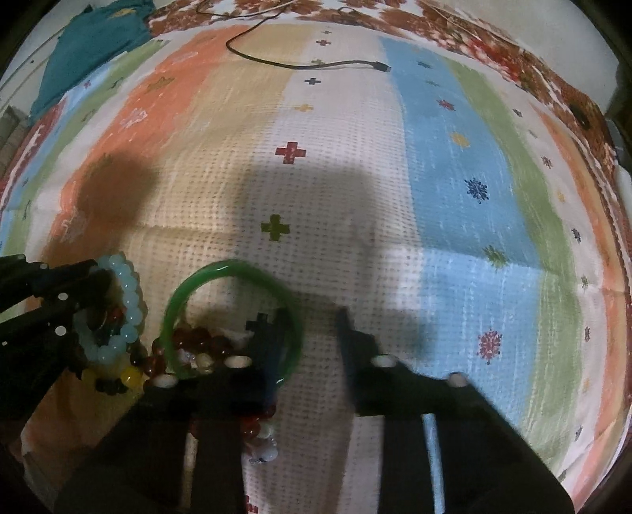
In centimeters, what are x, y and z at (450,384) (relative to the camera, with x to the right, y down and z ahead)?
(4.8, 4.5, 6.9)

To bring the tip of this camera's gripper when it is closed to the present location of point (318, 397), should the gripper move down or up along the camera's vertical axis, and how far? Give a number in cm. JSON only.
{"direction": "down", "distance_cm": 3.2}

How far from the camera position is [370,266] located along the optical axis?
0.127 m

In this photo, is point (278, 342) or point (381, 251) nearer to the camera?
point (278, 342)

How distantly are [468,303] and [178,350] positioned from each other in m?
0.167

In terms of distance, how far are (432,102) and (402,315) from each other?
22.1 cm

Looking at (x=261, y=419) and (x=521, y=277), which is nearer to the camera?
(x=261, y=419)

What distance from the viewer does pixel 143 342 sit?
0.364 feet

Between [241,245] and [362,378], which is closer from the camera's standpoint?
[362,378]

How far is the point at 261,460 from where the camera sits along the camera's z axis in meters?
0.090

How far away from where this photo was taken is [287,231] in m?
0.134

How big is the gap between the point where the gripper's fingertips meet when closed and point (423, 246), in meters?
0.075

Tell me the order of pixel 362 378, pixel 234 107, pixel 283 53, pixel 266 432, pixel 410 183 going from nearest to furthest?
pixel 362 378, pixel 266 432, pixel 410 183, pixel 234 107, pixel 283 53

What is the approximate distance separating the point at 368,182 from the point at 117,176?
20.3 centimetres

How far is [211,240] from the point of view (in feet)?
0.433

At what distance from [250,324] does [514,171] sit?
0.269 metres

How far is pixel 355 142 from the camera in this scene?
0.161 meters

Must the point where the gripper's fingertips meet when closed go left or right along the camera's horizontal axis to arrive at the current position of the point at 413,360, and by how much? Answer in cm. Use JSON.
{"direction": "right", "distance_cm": 5.1}

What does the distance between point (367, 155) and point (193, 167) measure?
0.407 feet

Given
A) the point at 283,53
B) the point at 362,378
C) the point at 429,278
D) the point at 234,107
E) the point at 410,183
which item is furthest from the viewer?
the point at 283,53

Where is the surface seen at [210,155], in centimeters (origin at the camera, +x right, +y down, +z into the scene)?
(-7.5, -7.4, 15.3)

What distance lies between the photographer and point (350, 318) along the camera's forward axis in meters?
0.117

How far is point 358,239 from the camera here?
0.132m

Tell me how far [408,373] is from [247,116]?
0.204 metres

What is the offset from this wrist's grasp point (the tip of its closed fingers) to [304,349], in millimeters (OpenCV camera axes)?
(-6, 8, -15)

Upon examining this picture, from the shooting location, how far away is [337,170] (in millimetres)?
150

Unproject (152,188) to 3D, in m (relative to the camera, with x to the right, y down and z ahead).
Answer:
(-0.119, -0.052, 0.144)
